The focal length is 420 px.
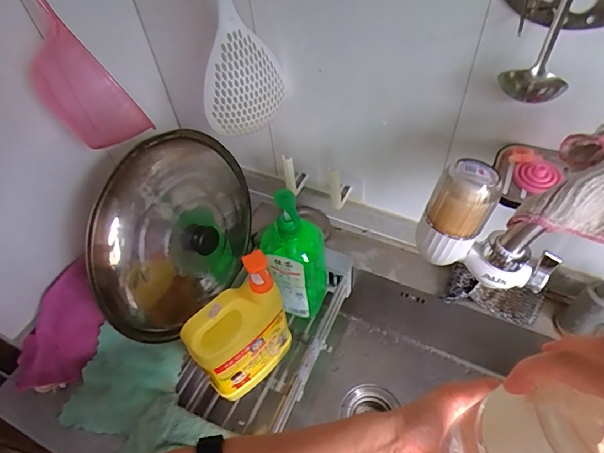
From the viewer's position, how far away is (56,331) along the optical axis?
60.1 cm

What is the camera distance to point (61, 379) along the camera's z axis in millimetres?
596

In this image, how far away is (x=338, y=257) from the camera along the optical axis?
0.741 metres

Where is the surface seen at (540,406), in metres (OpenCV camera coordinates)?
(0.148, 0.112, 0.258)

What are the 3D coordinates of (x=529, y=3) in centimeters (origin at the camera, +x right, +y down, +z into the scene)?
(23.0, -22.6, 42.1)

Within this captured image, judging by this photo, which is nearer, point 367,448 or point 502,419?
point 502,419

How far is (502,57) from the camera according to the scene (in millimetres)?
475

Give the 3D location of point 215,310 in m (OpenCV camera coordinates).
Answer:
(-0.108, 0.105, 0.521)

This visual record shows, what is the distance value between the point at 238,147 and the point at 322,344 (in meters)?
0.375

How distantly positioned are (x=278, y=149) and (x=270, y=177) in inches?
2.13

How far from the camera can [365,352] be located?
79.9cm

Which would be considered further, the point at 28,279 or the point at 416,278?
the point at 28,279

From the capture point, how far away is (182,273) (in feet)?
1.995

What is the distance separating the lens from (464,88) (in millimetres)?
524

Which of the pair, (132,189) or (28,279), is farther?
(28,279)

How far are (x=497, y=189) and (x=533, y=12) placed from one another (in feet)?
0.645

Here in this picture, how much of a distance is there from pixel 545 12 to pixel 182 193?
48.6cm

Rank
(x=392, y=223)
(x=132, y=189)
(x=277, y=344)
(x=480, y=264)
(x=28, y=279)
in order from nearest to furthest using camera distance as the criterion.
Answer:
(x=480, y=264), (x=132, y=189), (x=277, y=344), (x=392, y=223), (x=28, y=279)

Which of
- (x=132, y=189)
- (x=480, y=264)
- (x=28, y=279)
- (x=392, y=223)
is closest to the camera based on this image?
(x=480, y=264)

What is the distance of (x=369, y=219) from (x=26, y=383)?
57.3 centimetres

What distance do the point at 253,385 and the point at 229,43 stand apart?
1.658ft

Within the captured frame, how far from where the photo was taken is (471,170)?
0.386 m

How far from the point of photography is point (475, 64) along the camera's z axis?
1.620 feet
